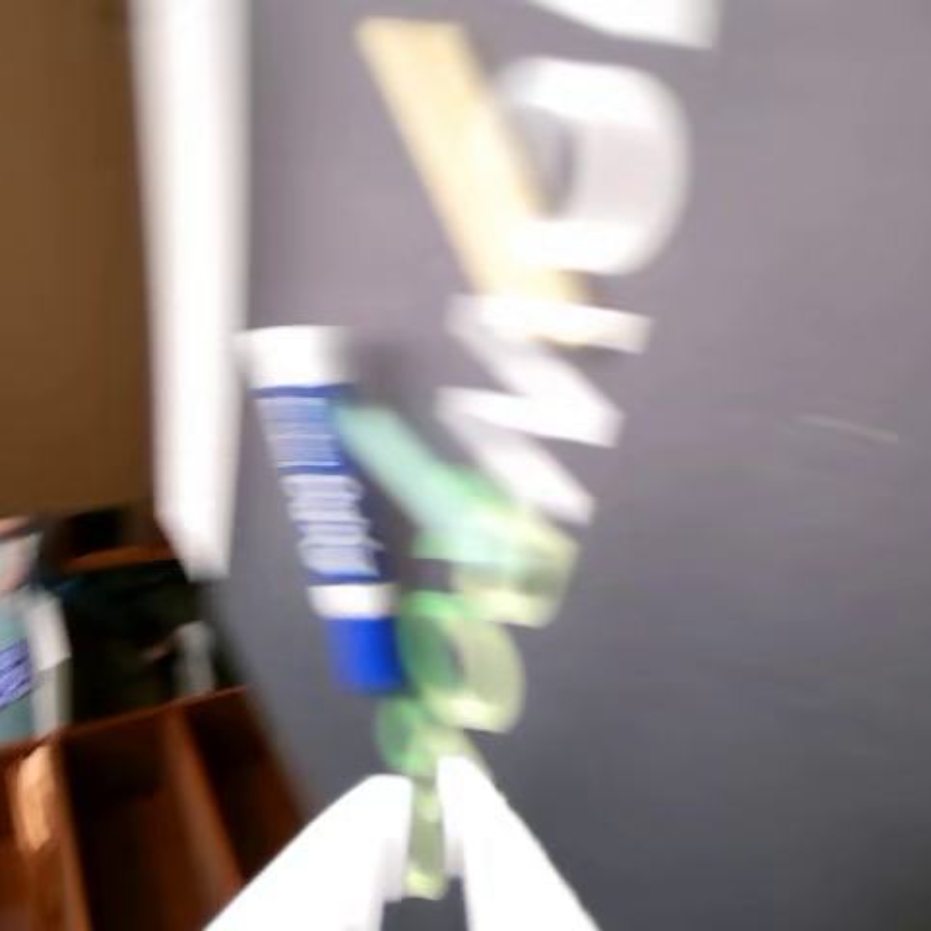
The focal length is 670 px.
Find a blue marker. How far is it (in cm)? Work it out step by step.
Position in the image: (299, 373)
Edge pixels: (291, 327), (362, 688)
Apparent span = sqrt((362 - 291)^2 + (688 - 327)^2) = 368 px
Physical span ≈ 12.2 cm
Depth = focal length * physical span / apparent span = 670 * 12.2 / 368 = 22.2 cm
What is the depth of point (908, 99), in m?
0.093
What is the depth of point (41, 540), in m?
1.423
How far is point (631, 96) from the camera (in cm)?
12.9
